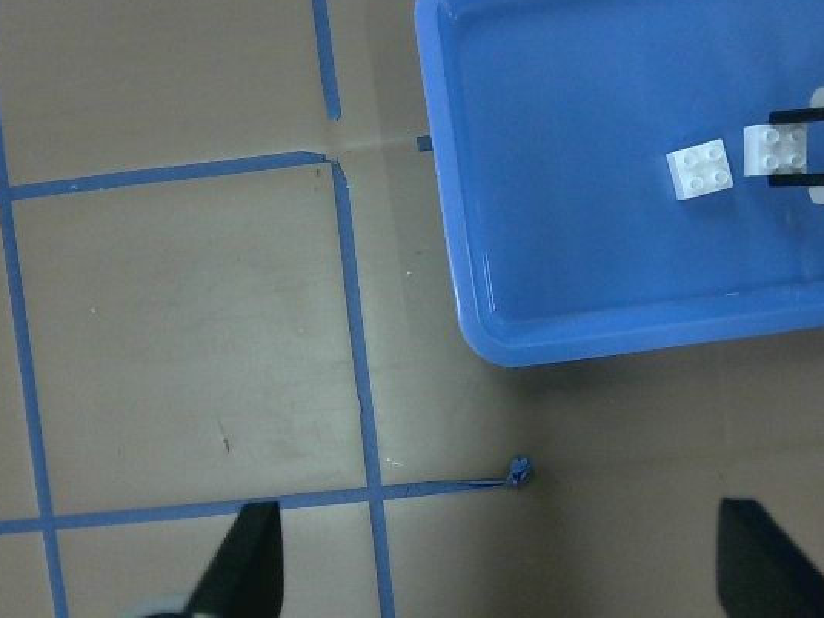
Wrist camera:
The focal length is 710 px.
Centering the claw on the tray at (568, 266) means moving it 2.6 in right and 0.4 in up.
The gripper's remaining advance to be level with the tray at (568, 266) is 13.1 in.
